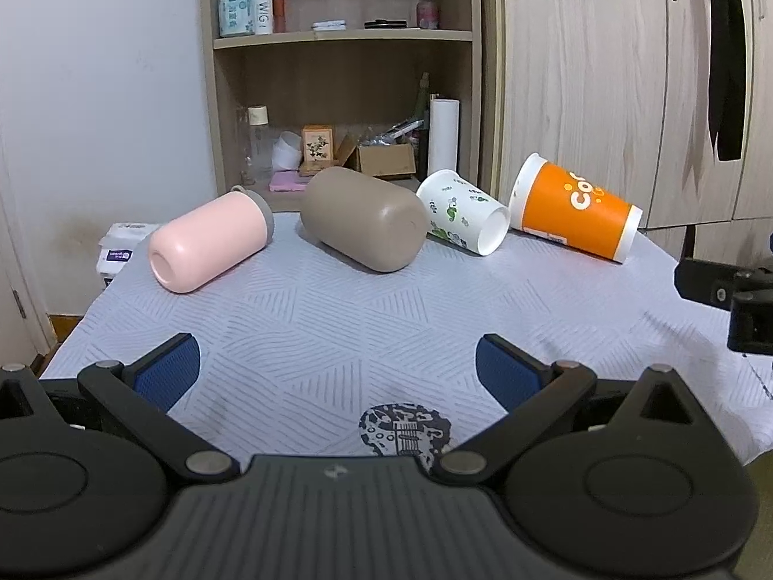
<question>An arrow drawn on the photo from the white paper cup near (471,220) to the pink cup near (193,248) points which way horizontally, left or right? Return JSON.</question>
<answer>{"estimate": "left"}</answer>
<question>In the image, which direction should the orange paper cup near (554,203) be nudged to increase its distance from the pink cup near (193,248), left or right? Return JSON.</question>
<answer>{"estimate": "right"}</answer>
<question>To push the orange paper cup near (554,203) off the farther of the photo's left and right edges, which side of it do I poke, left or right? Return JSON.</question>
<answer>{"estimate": "right"}</answer>
